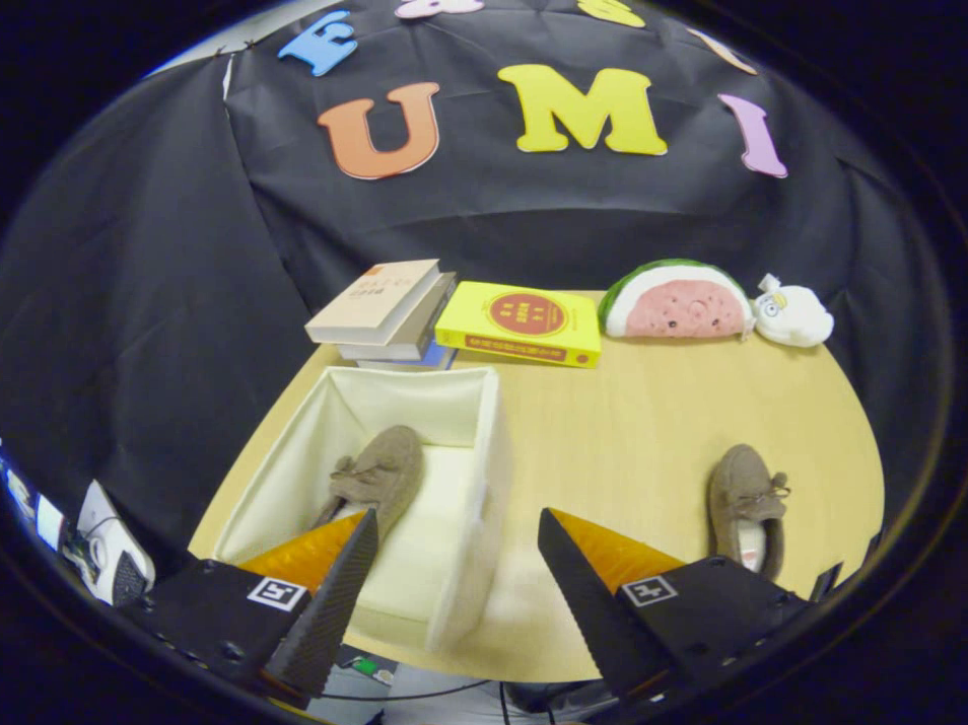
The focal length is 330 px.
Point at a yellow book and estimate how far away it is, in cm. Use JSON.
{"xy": [521, 322], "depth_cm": 51.7}
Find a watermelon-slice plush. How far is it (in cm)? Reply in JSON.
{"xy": [674, 300], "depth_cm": 46.2}
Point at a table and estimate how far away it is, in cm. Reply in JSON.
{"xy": [630, 426], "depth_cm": 39.2}
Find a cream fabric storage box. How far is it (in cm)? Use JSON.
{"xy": [486, 477], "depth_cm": 22.3}
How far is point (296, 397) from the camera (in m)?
0.534
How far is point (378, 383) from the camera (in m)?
0.315
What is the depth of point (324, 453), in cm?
32.3
